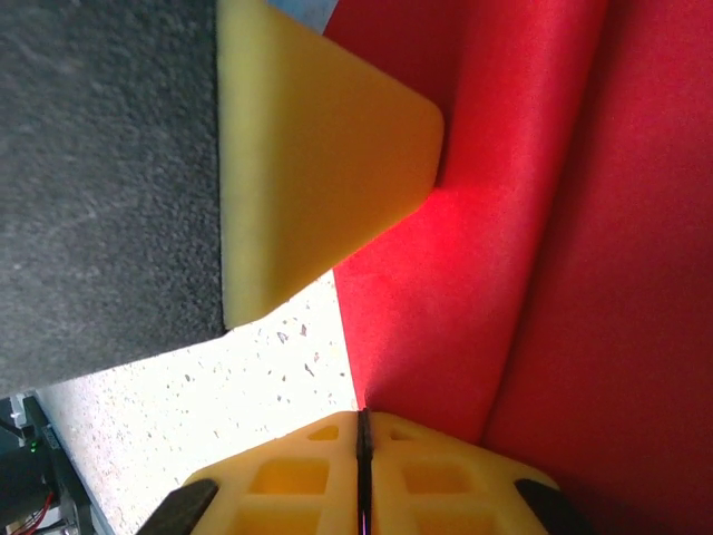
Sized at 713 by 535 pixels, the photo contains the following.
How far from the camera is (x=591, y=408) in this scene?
0.061m

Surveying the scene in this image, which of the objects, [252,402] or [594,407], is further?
[252,402]

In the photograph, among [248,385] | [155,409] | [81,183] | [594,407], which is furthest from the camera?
[155,409]

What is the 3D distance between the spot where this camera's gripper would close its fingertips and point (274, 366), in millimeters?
37

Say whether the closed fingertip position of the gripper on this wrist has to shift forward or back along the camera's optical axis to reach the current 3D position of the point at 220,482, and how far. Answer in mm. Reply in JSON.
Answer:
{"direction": "back", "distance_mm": 30}

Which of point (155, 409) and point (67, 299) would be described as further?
point (155, 409)

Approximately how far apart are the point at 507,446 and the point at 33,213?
0.072m

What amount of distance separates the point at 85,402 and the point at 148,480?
114 millimetres

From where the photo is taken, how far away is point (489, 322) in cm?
6.7

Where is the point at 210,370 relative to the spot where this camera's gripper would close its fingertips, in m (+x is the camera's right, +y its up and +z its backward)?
(-0.052, 0.001, -0.057)

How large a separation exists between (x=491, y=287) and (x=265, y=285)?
3.4cm

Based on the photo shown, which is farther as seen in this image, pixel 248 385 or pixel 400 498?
pixel 248 385

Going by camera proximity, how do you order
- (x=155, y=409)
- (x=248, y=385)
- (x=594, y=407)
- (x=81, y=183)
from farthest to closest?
(x=155, y=409), (x=248, y=385), (x=594, y=407), (x=81, y=183)

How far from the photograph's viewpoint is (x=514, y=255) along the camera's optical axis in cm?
6.2

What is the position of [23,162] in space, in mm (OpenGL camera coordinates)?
(-30, 10, -39)

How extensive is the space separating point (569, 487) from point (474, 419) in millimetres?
17

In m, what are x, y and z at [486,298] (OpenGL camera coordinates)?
(0.019, -0.004, -0.066)

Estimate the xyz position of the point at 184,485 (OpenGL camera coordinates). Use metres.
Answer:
(-0.025, -0.031, -0.063)

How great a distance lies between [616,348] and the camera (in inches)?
2.26

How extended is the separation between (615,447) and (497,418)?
0.056 feet

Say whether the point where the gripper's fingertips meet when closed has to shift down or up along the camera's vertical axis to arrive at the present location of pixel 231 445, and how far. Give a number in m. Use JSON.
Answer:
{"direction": "down", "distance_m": 0.025}

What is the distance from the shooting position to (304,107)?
4.4cm

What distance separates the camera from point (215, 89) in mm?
39

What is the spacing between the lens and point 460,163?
0.065 metres

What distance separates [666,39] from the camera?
48 mm

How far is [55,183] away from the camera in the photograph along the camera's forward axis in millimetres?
40
